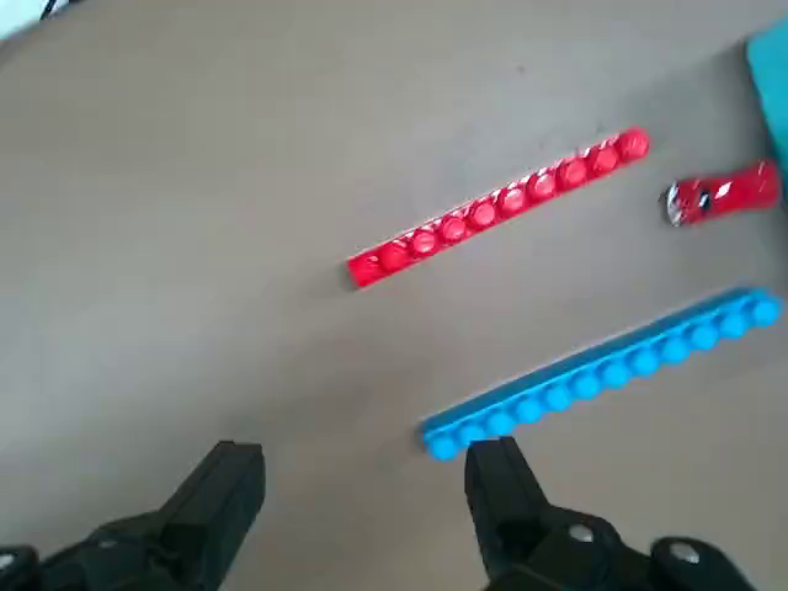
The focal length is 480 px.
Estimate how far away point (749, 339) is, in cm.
51.9
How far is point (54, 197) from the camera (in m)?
0.498
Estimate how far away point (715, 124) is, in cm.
48.5
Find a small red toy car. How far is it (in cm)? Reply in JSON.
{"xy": [693, 200], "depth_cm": 48.1}
